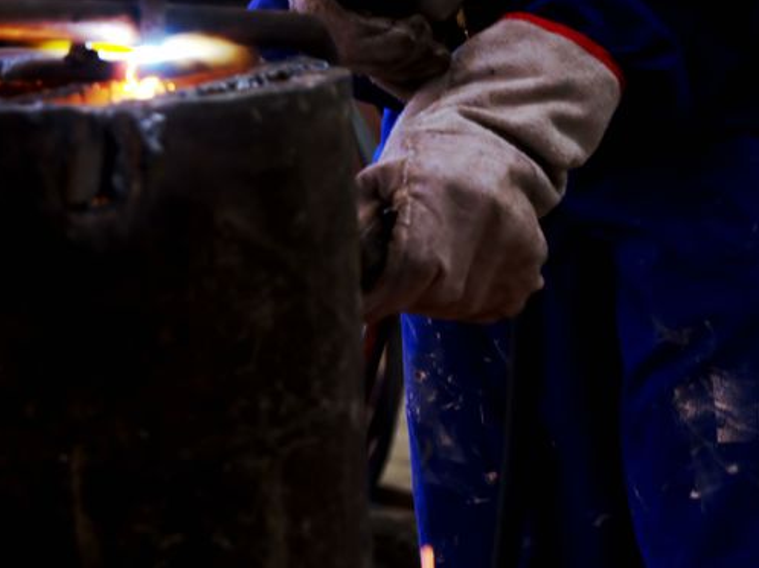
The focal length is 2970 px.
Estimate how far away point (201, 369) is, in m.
1.96
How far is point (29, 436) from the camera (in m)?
1.94
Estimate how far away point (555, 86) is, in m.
2.39
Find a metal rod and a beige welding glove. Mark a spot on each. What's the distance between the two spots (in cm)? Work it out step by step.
Metal rod: at (116, 20), depth ≈ 214.3 cm
Beige welding glove: at (486, 169), depth ≈ 228.2 cm
Gap across the image ≈ 30.0 cm
Depth gap = 228.2 - 214.3 = 13.9 cm
Straight-line distance = √(gap across the image² + depth gap²) = √(30.0² + 13.9²) = 33.1 cm
